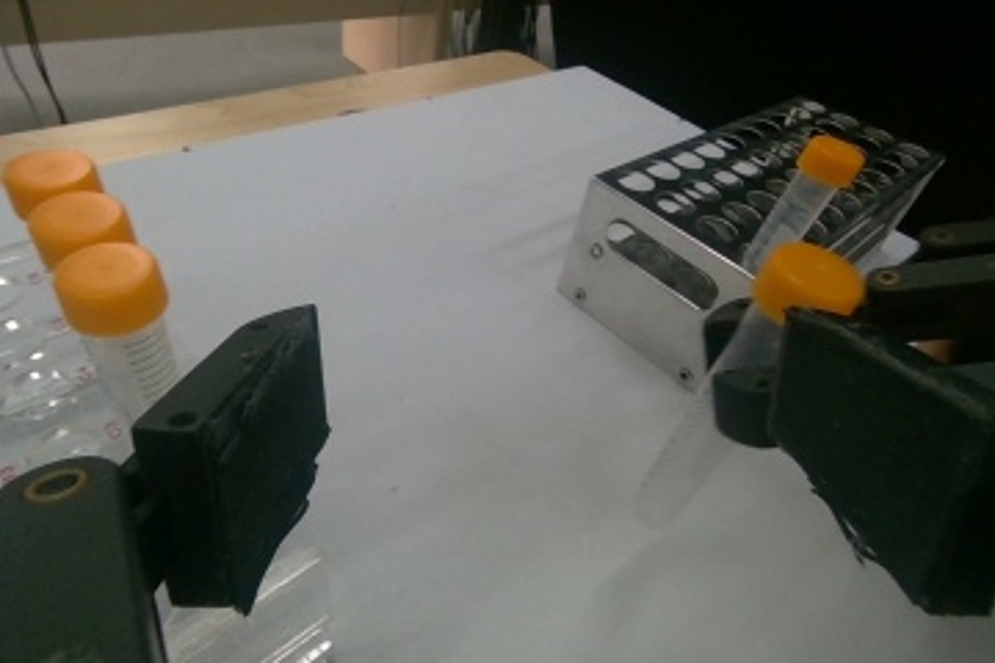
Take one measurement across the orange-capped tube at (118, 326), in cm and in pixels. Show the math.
Actual size ≈ 2.0 cm
Opposite edges: (87, 344), (166, 300)
Size in the image = √((166 − 87)² + (344 − 300)²) = 90 px
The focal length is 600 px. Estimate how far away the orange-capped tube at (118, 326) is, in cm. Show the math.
Depth = focal length × actual size ÷ size in the image = 600 × 2.0 ÷ 90 = 13.3 cm
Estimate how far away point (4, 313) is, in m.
0.182
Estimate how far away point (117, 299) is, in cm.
12.7
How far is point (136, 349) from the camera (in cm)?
13.9
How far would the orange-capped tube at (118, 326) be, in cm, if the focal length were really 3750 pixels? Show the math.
Depth = focal length × actual size ÷ size in the image = 3750 × 2.0 ÷ 90 = 83.3 cm
